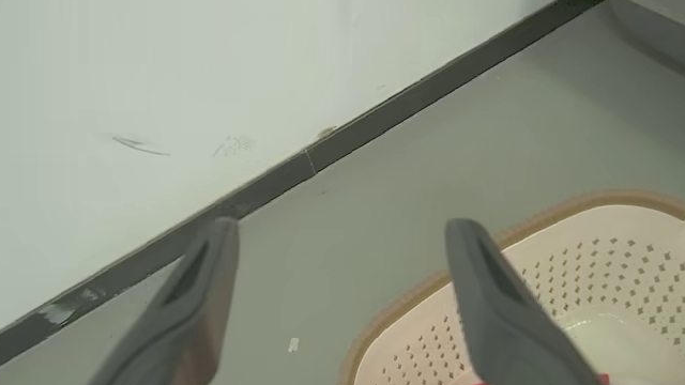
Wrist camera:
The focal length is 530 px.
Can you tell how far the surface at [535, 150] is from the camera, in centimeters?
60.5 cm

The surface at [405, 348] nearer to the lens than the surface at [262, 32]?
yes

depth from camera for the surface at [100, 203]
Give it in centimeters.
56.8 cm

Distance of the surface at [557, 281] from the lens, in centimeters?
42.7 cm

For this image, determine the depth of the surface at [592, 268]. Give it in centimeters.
42.6 cm

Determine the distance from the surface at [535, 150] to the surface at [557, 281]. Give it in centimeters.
22.1 cm

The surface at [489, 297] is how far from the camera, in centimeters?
8.3 cm

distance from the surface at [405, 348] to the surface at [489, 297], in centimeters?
32.1 cm

